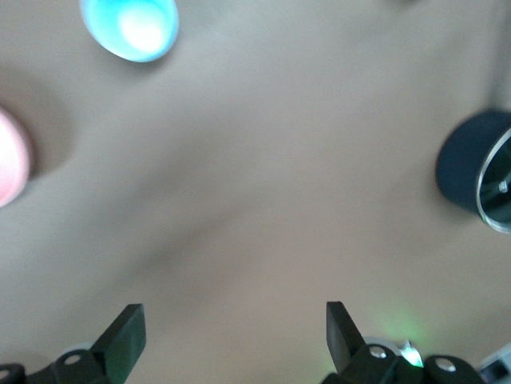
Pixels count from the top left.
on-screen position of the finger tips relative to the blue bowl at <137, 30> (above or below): below
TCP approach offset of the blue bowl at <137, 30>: 8.4 inches
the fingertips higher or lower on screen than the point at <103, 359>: higher
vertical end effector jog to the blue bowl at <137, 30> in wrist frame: up by 8.8 inches
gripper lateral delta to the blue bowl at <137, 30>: left by 4.9 inches
